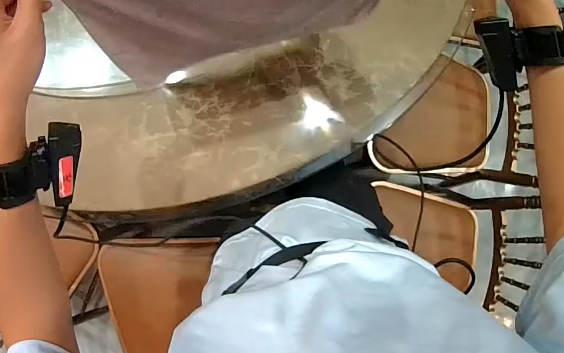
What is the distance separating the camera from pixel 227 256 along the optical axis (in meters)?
0.535

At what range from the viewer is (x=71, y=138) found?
0.275 meters

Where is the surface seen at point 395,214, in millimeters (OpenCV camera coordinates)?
(277, 87, 890)

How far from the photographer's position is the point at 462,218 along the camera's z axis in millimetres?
969

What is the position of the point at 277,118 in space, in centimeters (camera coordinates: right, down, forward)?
(-0.7, -9.4, 62.2)

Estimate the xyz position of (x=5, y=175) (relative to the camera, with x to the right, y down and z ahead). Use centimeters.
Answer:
(-19.9, -0.5, 22.4)

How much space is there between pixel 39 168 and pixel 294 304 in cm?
23.8

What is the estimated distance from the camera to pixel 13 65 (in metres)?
0.208

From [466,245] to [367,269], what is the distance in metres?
0.768

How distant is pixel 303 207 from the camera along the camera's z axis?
540 millimetres

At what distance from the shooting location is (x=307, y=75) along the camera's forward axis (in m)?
0.630

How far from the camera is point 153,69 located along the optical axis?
1.555ft

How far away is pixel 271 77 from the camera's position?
0.626 m

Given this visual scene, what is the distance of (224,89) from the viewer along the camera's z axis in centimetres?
62.4

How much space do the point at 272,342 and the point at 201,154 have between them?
39.5cm

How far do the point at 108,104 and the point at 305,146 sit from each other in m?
0.349
